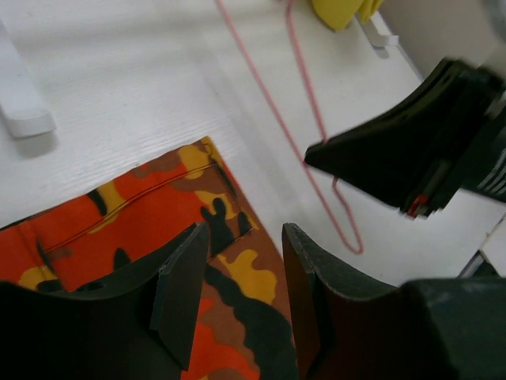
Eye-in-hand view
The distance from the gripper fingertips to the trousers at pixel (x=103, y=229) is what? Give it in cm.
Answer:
15.1
